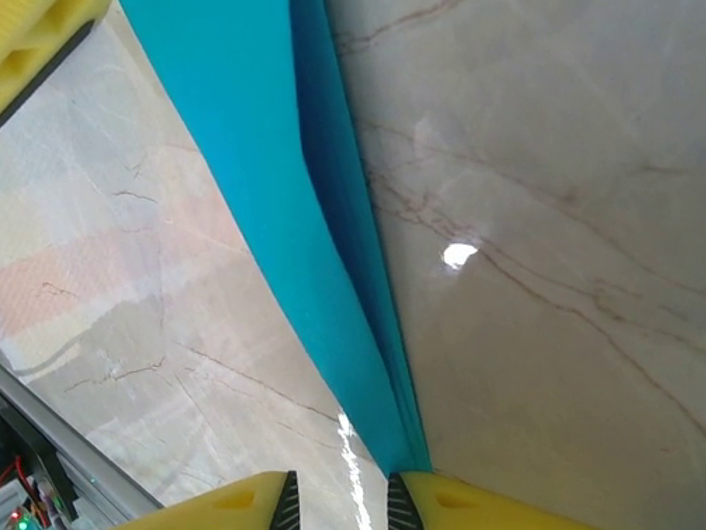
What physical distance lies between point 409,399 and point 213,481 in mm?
104

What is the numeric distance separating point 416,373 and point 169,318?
0.07 meters

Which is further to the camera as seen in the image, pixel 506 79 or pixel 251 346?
pixel 251 346

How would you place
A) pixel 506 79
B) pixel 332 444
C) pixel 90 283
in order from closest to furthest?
pixel 506 79
pixel 332 444
pixel 90 283

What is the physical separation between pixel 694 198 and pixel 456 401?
0.04m

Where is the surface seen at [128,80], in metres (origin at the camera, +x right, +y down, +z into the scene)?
(-0.040, -0.033, 0.099)

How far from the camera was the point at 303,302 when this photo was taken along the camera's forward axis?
87 mm

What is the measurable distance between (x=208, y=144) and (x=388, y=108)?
0.117 feet

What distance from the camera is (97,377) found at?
199 millimetres

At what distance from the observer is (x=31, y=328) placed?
0.796 feet

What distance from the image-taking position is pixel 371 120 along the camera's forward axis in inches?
2.60

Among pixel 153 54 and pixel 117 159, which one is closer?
pixel 153 54

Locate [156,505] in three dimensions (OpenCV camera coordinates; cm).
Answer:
(-8.2, 10.0, 22.2)

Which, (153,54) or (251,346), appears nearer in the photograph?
(153,54)

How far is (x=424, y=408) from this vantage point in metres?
0.08

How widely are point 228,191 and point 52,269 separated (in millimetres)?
123

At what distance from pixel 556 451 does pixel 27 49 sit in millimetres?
97

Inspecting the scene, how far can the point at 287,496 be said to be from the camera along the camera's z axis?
0.269 feet

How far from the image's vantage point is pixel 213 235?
0.10 meters

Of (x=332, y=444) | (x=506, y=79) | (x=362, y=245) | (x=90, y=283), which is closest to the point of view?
(x=506, y=79)

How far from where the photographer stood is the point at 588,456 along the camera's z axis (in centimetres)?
6.4

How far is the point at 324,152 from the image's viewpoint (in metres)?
0.07

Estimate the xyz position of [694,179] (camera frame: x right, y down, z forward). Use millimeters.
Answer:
(28, -7, 46)
